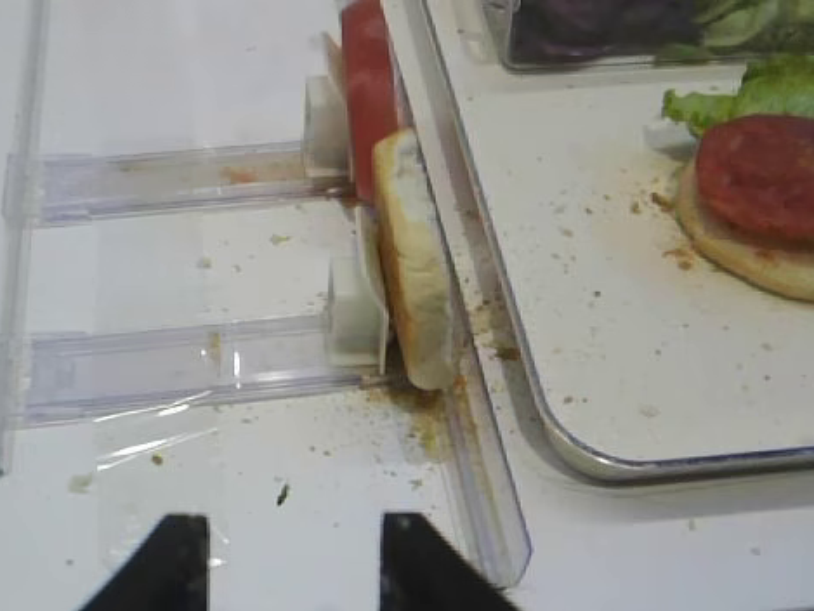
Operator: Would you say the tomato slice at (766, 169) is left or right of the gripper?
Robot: Right
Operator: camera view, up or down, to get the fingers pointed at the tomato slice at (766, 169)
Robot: Up
